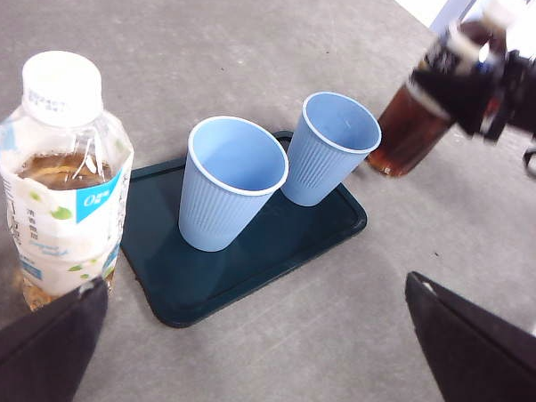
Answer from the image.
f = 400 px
**Question:** To put the blue cup at x=337, y=132 on the opposite side of the cap at x=61, y=81 in the camera's view, should it be moved right or left?
**Answer:** left

**Question:** Pulling a blind down over this picture from the top, which disappears first: the bottle at x=64, y=150 or the cap at x=61, y=81?
**Answer:** the cap

**Question:** Measuring horizontal pixel position from the image's left edge, is the blue cup at x=337, y=132 farther from that edge than the cap at x=61, y=81?
**Answer:** yes

**Question:** If the camera focused exactly on the cap at x=61, y=81, would the blue cup at x=337, y=132 be blurred because it lies behind the focus or in front of the focus?
**Answer:** behind the focus

